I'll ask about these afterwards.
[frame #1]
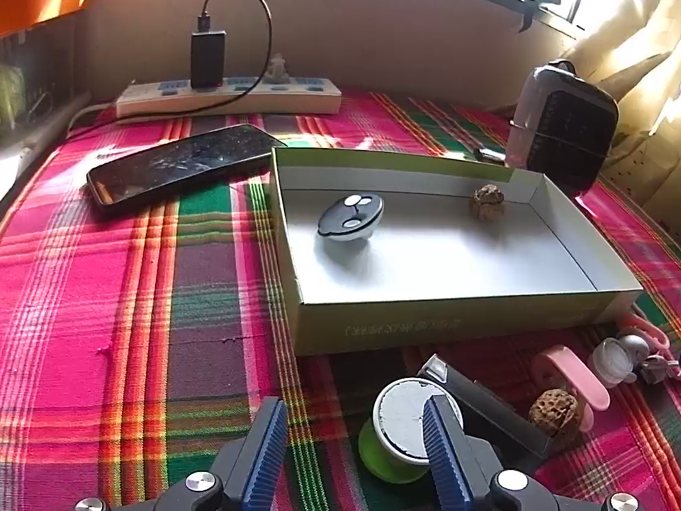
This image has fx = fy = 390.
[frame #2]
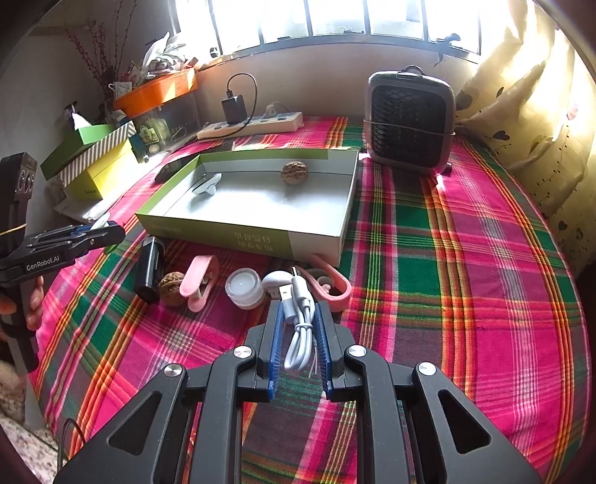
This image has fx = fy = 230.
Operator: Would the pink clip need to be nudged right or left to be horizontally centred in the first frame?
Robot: left
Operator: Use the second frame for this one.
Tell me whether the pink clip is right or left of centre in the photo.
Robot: left
